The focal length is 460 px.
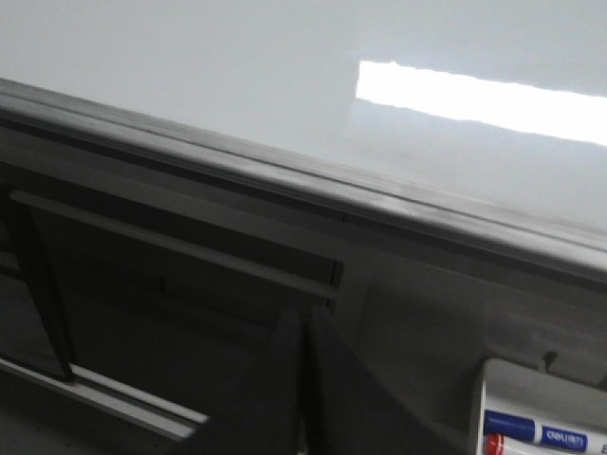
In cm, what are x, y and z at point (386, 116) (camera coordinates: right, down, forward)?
(4.1, -5.3, 24.1)

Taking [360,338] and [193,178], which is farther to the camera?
[360,338]

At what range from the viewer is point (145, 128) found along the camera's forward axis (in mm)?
256

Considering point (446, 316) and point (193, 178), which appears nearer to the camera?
point (193, 178)

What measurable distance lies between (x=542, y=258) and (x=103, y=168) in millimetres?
249

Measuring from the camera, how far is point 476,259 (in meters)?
0.23

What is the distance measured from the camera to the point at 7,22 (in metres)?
0.29

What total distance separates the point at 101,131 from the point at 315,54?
0.12 m

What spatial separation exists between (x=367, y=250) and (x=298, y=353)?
179 millimetres

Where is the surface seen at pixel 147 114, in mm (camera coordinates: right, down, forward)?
(-90, -58, 262)

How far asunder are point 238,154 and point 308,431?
16.9 centimetres

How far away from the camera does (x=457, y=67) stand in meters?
0.24

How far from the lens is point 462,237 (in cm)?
22.1

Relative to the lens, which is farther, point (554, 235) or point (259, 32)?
point (259, 32)

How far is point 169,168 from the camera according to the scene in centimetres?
26.2

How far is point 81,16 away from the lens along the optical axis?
11.15 inches

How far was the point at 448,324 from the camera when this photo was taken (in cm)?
32.1
